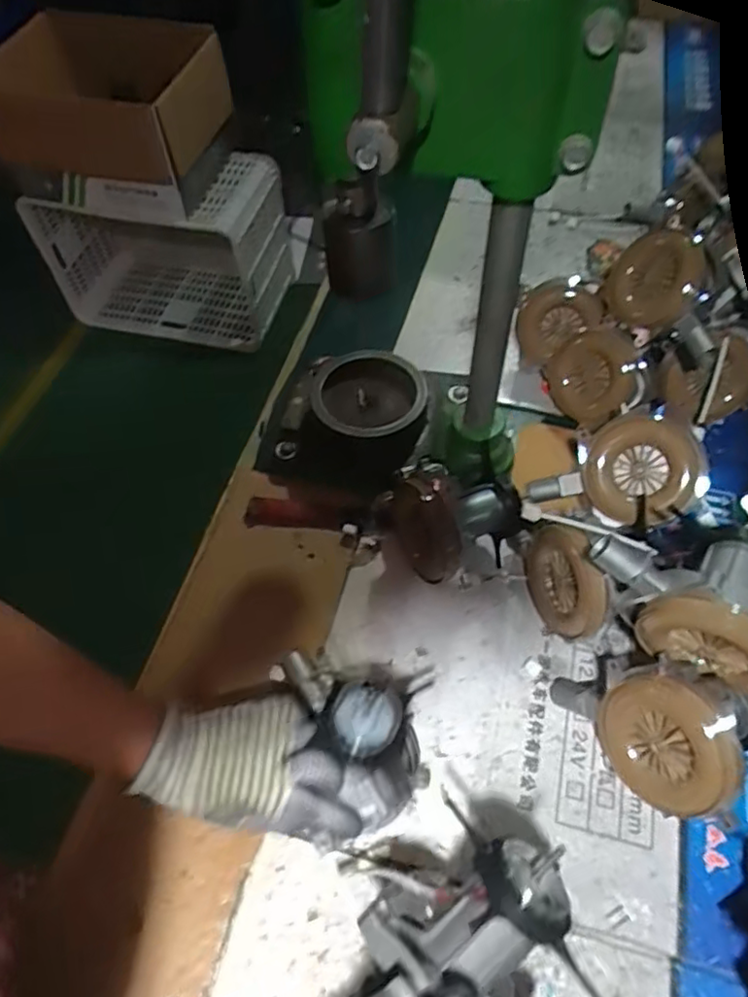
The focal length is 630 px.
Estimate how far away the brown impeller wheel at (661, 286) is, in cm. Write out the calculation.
Edge pixels: (604, 281), (705, 281)
Actual span ~ 10.2 cm
Span in the image = 705 - 604 = 101 px
Distance from the camera = focal length * actual span / span in the image = 630 * 10.2 / 101 = 63.6 cm
